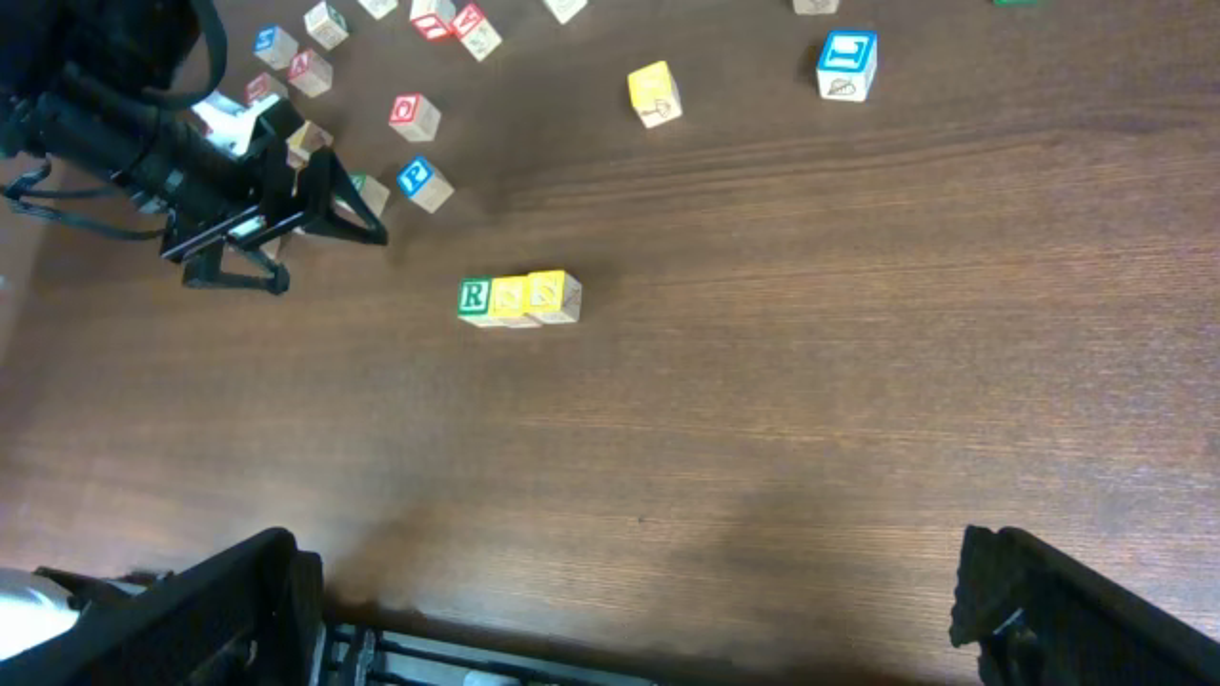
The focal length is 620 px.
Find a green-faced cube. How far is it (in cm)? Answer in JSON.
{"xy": [477, 286], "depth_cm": 48.0}
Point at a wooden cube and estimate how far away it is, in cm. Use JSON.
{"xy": [412, 115], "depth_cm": 56.2}
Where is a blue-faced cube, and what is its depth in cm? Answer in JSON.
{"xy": [273, 40], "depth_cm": 69.2}
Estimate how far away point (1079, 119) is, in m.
0.366
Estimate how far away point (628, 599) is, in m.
0.399
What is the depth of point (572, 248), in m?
0.488
